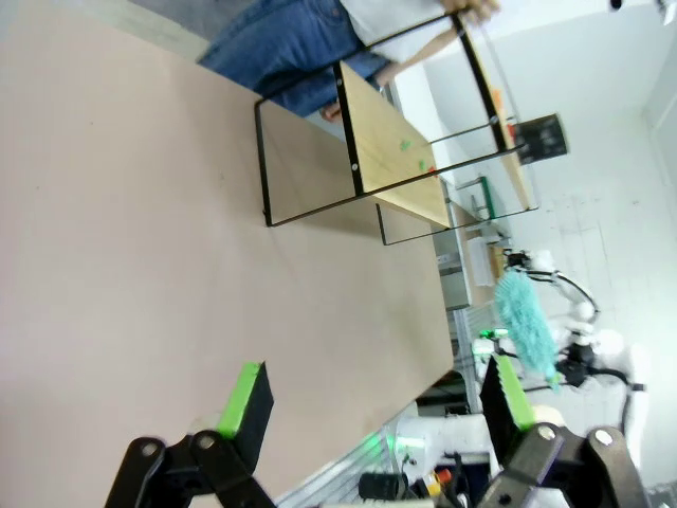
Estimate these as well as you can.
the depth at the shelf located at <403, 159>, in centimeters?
61.4 cm
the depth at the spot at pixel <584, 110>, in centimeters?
259.1 cm
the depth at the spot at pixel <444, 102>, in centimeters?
248.2 cm
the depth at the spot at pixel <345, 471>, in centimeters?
79.8 cm
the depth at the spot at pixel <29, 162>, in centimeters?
25.7 cm
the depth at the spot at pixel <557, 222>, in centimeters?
309.9 cm
